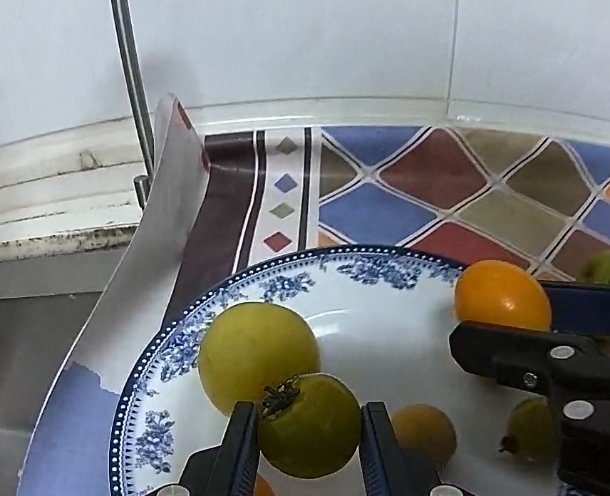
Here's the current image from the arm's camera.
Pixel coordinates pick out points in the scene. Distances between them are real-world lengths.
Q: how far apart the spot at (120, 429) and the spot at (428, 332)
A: Around 151 mm, point to point.
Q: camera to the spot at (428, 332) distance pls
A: The spot at (428, 332) sits about 210 mm away.
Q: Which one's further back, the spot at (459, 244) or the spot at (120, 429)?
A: That's the spot at (459, 244).
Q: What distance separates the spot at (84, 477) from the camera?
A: The spot at (84, 477) sits about 153 mm away.
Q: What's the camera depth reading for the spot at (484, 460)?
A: 153 mm or so.
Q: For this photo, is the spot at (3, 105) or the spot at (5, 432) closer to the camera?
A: The nearer one is the spot at (5, 432).
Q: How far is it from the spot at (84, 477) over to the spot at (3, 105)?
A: Roughly 330 mm in a straight line.
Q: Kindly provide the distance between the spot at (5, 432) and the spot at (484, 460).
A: Approximately 252 mm.
